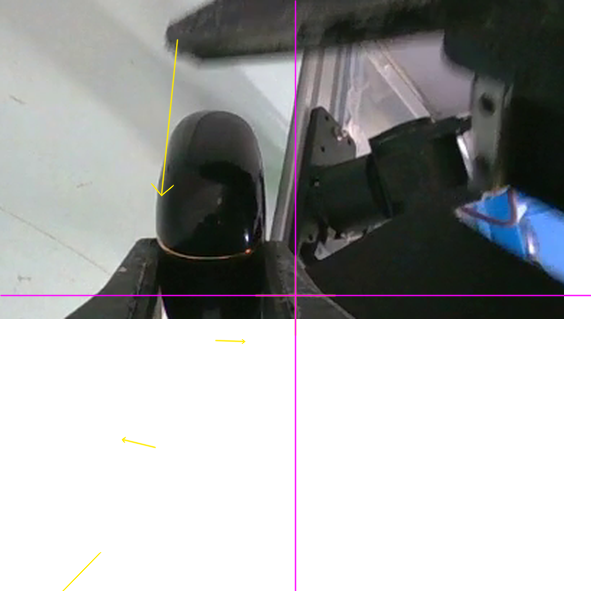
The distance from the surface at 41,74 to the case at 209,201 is 292 mm.
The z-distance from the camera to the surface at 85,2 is 423 mm.
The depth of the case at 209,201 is 122 mm.
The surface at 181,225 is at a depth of 120 mm.
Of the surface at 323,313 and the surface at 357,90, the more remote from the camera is the surface at 357,90.
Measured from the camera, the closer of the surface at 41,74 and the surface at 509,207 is the surface at 509,207.
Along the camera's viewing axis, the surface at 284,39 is 110 mm out.
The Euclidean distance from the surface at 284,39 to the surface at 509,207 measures 93 mm.
